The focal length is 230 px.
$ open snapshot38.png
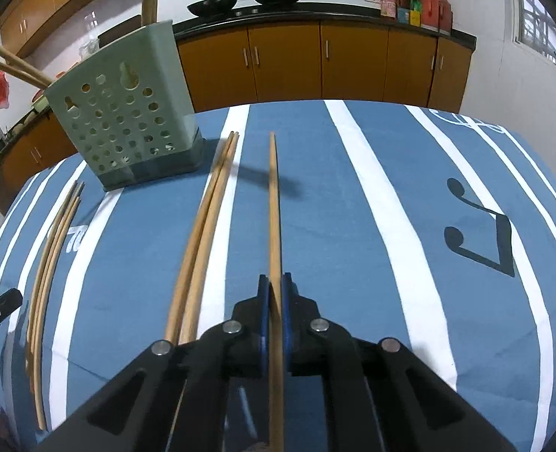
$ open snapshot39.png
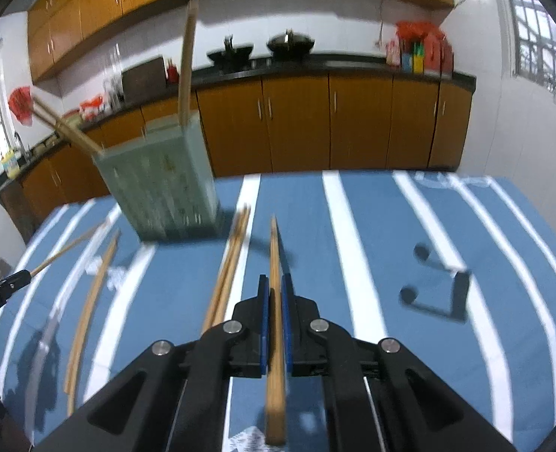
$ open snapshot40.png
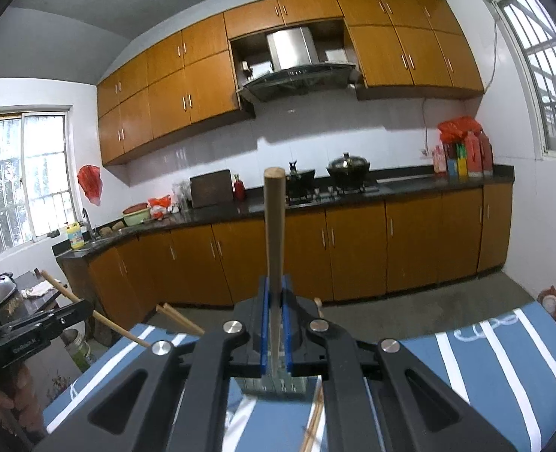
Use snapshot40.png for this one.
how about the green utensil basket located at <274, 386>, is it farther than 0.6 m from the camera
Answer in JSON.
{"result": false}
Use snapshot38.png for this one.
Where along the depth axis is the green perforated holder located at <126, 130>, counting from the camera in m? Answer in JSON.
{"result_m": 0.159}
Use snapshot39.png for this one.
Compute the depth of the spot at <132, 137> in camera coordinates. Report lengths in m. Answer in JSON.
{"result_m": 1.206}
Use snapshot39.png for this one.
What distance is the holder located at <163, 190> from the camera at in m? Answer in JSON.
{"result_m": 0.234}
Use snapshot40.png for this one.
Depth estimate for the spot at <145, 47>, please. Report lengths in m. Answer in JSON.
{"result_m": 1.415}
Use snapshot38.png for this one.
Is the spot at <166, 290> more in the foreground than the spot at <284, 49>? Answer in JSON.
{"result": true}
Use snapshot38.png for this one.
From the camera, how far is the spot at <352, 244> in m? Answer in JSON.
{"result_m": 0.144}
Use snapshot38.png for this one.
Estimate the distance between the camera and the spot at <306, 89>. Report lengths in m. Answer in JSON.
{"result_m": 1.157}
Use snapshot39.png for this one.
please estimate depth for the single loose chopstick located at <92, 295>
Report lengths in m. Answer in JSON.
{"result_m": 0.213}
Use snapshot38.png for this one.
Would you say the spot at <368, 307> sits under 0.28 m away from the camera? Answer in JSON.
{"result": true}
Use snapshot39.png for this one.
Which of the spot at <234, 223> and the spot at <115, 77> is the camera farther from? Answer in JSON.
{"result": "spot at <115, 77>"}
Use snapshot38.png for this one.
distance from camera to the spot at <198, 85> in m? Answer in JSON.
{"result_m": 1.056}
